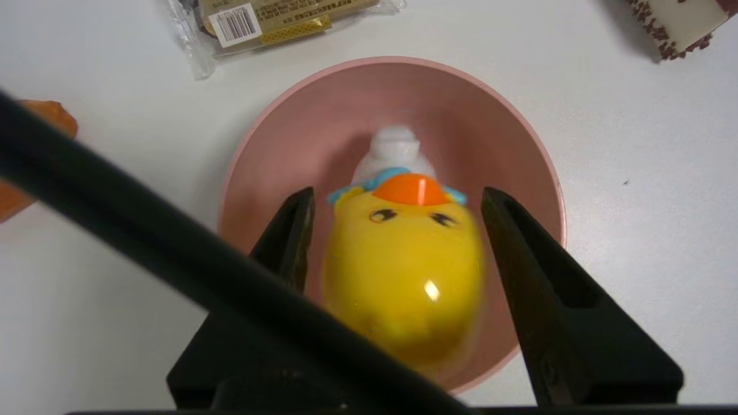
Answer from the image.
Identify the one closer to the camera: the spot at pixel <312, 102> or the spot at pixel <612, 36>.

The spot at pixel <312, 102> is nearer.

Give the depth of the spot at pixel <195, 23> relative to the camera. Give it in cm.

Looks like 24.1 cm.

Please determine how far apart the spot at pixel <612, 36> and the spot at pixel <676, 44> are. Give it in cm.

About 3.4 cm apart.

